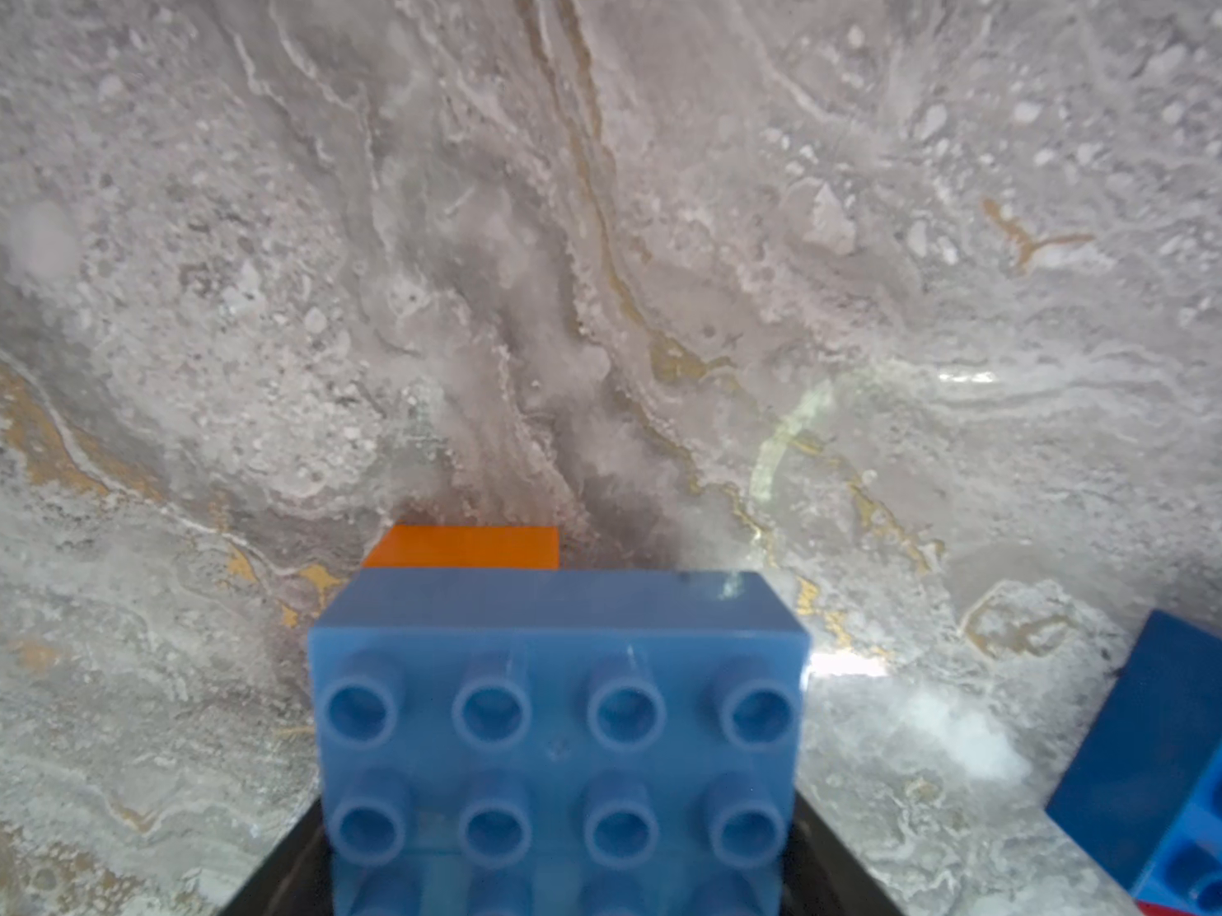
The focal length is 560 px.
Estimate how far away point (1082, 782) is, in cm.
11.6
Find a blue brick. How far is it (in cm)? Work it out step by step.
Pixel: (561, 720)
Edge pixels: (323, 775), (793, 775)
Size in pixels = 793 − 323 = 470 px
Actual size ≈ 6.1 cm
Depth = focal length × actual size ÷ size in pixels = 560 × 6.1 ÷ 470 = 7.3 cm
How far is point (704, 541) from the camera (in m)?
0.11
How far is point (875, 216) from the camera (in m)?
0.09
